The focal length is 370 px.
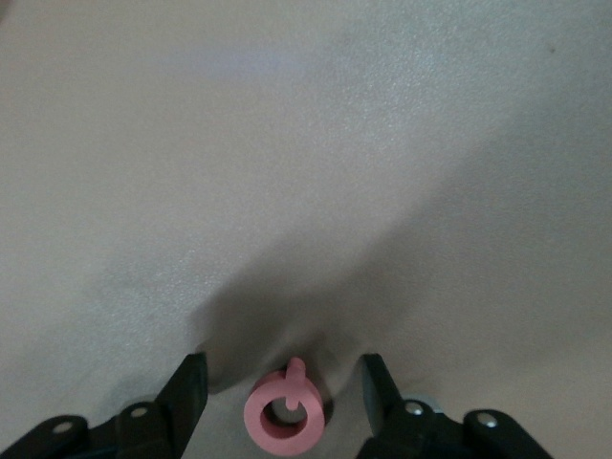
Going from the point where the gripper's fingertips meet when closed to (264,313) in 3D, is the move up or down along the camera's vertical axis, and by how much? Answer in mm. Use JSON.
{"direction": "up", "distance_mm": 27}

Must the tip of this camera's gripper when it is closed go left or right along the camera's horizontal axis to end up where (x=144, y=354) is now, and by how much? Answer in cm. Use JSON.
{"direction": "left", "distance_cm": 5.8}

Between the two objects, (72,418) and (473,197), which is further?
(473,197)

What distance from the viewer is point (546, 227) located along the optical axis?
0.140 meters

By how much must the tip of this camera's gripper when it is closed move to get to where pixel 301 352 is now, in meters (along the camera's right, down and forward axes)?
(0.008, -0.010, -0.013)

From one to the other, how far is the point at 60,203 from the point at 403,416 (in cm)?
15.1

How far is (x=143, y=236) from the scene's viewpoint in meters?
0.150

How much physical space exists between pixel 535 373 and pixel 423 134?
10.5cm

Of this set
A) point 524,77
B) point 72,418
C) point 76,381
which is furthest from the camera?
point 76,381

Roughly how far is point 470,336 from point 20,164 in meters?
0.195

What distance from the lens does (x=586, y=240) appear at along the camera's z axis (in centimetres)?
13.9

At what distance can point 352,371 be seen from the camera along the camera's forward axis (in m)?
0.150

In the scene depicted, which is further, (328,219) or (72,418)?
(328,219)

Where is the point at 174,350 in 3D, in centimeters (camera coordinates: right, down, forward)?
(-5.6, 5.0, 15.4)

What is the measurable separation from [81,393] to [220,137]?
0.412 feet

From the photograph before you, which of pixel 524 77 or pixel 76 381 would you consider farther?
pixel 76 381

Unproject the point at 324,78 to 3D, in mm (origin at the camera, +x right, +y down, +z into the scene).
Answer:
(6, -57, 139)

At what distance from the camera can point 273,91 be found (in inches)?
5.53

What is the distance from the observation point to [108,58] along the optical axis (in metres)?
0.143

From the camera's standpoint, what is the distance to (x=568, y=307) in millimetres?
142

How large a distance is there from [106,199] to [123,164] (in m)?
0.016

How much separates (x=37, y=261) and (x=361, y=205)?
0.137 m

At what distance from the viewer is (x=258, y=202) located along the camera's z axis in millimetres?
145

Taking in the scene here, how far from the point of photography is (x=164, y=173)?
0.147 metres

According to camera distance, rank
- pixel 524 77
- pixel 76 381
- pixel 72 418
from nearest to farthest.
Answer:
pixel 72 418 < pixel 524 77 < pixel 76 381

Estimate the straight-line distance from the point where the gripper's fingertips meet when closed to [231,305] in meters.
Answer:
0.038

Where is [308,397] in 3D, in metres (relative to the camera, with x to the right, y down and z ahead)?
(0.000, 0.065, 0.144)
